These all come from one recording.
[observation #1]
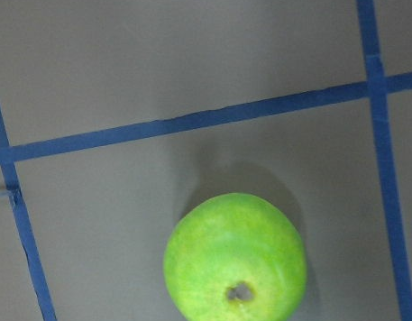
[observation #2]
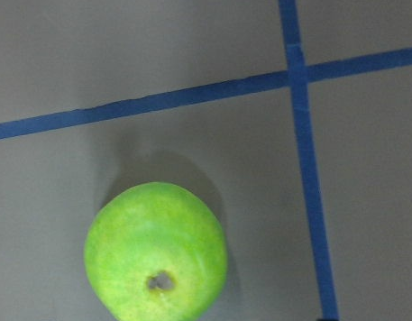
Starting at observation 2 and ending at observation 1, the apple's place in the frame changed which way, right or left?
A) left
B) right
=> B
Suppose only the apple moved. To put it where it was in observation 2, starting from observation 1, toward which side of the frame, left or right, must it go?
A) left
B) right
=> A
